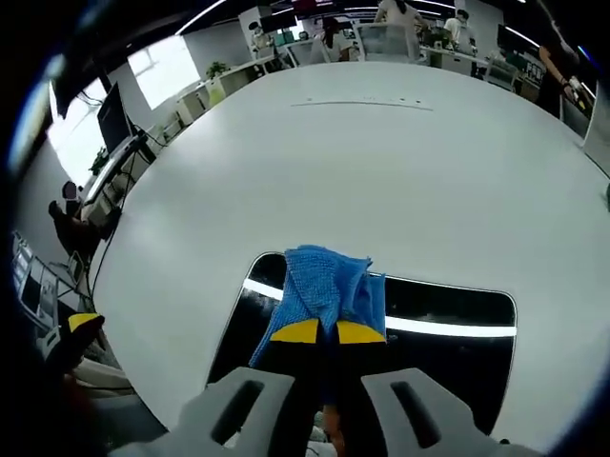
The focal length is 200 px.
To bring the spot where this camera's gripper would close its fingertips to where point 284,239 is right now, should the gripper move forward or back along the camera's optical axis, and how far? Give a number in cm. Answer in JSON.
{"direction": "forward", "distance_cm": 5.9}

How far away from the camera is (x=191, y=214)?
24.4cm

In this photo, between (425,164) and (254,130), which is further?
(254,130)

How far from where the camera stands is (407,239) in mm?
161

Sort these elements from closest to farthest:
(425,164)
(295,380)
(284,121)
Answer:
(295,380) < (425,164) < (284,121)

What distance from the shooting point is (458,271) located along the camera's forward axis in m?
0.133

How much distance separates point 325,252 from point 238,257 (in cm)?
10.2

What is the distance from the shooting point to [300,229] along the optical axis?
7.46 inches

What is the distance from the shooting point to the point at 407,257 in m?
0.152

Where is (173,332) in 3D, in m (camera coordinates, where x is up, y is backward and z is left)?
(-0.105, -0.149, 0.146)

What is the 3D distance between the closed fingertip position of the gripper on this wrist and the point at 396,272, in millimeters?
60

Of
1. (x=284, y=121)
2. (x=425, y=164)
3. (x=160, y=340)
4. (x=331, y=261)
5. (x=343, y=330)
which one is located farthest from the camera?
(x=284, y=121)

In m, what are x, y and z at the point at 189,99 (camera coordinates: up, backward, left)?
(2.869, -2.998, 2.742)

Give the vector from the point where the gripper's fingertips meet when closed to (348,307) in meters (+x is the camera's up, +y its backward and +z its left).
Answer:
(0.013, 0.022, -0.007)

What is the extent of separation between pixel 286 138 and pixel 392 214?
0.722 ft

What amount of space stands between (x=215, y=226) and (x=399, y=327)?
0.215 meters

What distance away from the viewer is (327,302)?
0.108m

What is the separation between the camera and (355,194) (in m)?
0.201

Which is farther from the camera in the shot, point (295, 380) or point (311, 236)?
point (311, 236)

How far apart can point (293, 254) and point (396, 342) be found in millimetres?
93

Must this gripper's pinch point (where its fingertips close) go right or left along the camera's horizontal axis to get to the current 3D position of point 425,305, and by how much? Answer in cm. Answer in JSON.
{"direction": "right", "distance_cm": 6.8}

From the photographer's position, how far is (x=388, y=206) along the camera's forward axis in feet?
0.608

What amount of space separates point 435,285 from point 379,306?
0.053 m

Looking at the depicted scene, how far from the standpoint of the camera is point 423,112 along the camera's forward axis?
294mm

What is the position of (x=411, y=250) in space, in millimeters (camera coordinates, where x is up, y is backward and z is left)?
(-16, -154, -80)

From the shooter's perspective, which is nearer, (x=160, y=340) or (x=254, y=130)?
(x=160, y=340)

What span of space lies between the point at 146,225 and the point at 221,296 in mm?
254
